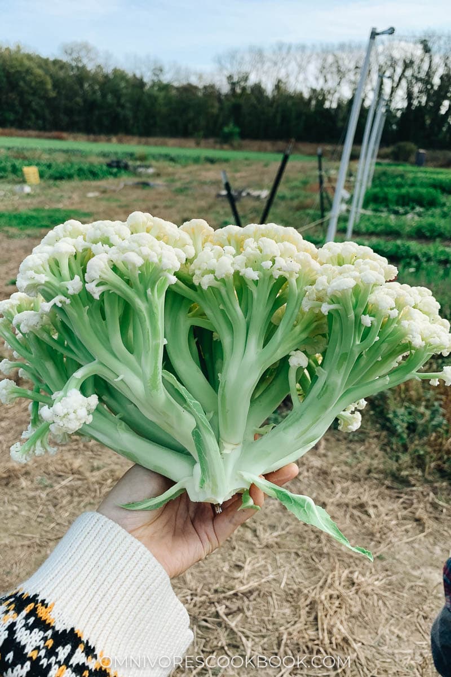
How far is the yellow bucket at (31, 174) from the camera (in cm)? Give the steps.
Edge pixels: (31, 165), (31, 185)
Real span ≈ 22.0 cm
Apparent span = 185 - 165 = 20 px
Focal length ≈ 480 px
Depth = focal length · real span / apparent span = 480 · 22.0 / 20 = 528.0 cm
